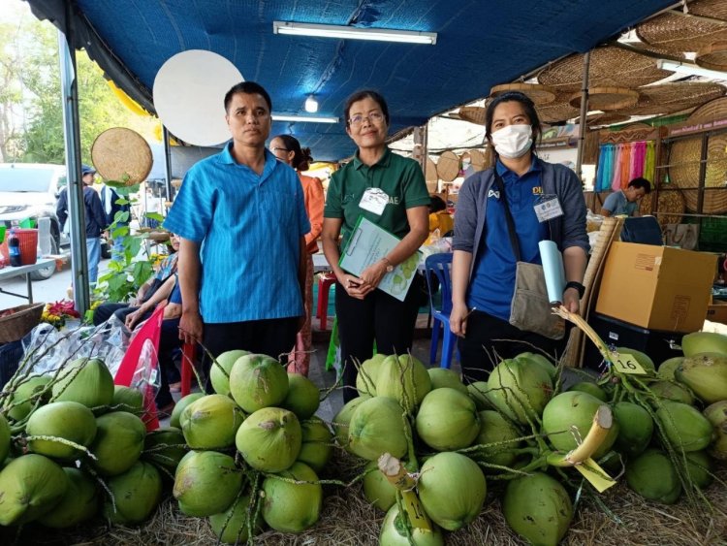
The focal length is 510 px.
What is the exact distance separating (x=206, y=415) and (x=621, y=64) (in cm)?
585

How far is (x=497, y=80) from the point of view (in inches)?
260

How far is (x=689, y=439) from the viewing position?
1031 mm

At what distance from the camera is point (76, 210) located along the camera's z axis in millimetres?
3875

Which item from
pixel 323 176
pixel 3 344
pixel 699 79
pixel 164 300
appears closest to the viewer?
pixel 3 344

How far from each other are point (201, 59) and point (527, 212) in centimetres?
275

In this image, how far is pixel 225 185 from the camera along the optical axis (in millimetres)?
1990

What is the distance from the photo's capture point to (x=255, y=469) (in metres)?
0.92

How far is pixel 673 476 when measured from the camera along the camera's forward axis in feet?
3.28

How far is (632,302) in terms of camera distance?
11.9 ft

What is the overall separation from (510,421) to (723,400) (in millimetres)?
529

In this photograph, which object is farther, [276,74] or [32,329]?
[276,74]

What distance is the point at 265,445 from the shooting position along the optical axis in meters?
0.87

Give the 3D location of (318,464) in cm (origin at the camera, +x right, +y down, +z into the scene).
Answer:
(-9, 37, 98)

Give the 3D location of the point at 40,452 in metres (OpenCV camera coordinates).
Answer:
(-0.54, 0.30, 0.86)

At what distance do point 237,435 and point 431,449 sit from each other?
363 millimetres

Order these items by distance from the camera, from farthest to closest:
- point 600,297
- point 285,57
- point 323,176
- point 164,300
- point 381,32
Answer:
point 323,176 > point 285,57 > point 381,32 > point 600,297 > point 164,300

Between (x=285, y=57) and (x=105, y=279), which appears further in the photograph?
(x=285, y=57)

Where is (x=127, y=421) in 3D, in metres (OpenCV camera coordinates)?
(-0.45, 0.28, 0.97)

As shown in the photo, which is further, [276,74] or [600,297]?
[276,74]

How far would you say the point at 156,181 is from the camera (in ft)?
48.3

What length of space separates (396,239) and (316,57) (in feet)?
14.5

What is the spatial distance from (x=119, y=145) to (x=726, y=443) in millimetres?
4925
